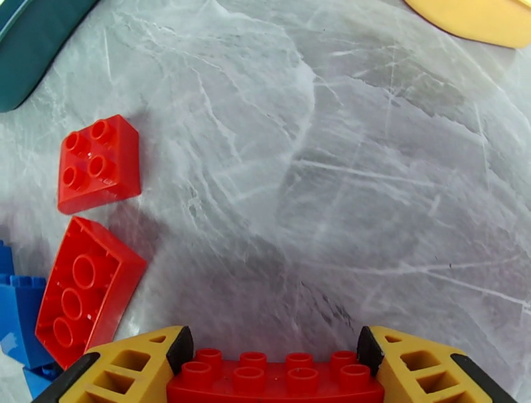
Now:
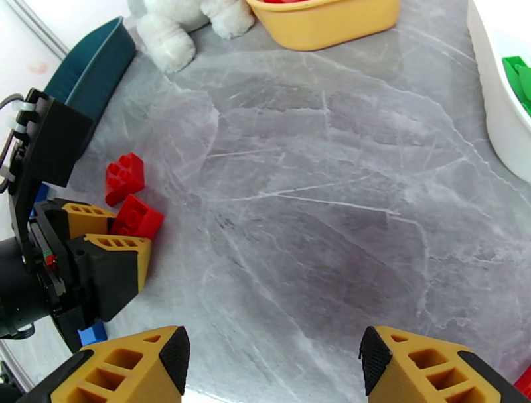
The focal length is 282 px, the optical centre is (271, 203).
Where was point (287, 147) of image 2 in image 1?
[443, 186]
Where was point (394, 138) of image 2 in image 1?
out of view
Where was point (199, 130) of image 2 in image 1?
[273, 98]
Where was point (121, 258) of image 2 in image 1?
moved
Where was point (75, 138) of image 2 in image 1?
moved
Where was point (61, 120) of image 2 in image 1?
moved
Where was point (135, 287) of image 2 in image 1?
moved
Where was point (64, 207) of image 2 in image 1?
moved
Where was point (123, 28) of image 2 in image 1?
out of view
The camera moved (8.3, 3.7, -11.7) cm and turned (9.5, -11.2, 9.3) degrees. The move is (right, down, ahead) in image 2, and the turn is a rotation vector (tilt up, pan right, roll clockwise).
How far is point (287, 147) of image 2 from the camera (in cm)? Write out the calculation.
In image 1: (443, 186)
Lens distortion: too large to triangulate
Depth ≈ 20.7 cm
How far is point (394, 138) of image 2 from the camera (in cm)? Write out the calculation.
In image 1: out of view, so can't triangulate
Depth ≈ 18.6 cm
